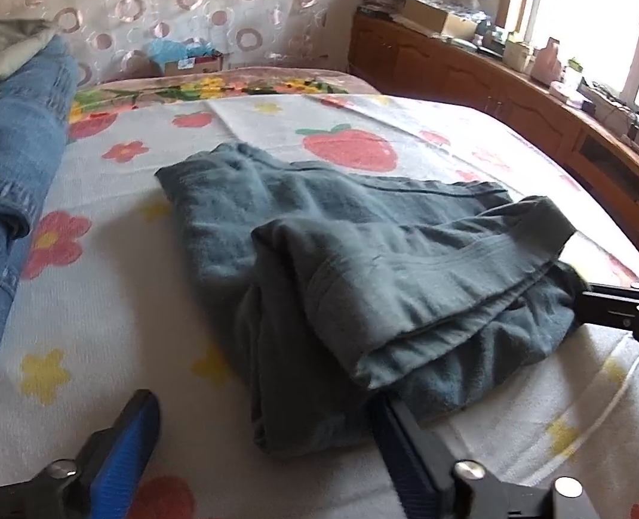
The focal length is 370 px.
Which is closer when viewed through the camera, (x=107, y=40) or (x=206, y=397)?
(x=206, y=397)

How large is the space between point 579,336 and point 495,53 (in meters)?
1.816

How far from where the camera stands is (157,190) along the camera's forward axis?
0.673ft

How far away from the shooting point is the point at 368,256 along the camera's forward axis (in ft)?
0.378

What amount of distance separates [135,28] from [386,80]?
1.306 metres

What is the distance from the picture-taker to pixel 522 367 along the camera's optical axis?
0.510 ft

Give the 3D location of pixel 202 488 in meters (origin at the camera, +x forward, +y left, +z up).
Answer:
(0.097, 0.035, -0.072)

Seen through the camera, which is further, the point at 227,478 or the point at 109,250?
the point at 109,250

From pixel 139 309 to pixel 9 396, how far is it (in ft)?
0.223

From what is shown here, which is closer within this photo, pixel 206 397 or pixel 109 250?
pixel 206 397

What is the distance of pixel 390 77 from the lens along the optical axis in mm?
1808

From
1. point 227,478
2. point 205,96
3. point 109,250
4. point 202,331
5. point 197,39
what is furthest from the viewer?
point 197,39

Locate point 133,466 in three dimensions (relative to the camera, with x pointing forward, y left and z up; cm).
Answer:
(7.9, 4.9, -5.5)

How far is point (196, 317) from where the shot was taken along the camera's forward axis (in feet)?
0.475

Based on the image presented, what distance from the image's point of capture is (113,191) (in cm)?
20.0

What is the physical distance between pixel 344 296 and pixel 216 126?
23.1cm

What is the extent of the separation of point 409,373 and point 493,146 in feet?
1.132

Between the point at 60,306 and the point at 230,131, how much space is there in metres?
0.189

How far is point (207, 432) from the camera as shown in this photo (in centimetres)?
11.1

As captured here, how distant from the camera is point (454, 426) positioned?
0.128 meters

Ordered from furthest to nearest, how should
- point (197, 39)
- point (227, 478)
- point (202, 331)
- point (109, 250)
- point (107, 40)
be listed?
point (197, 39), point (107, 40), point (109, 250), point (202, 331), point (227, 478)

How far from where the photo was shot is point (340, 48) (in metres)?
1.959

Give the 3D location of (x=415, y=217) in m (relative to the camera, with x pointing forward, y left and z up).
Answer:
(0.200, -0.053, 0.024)
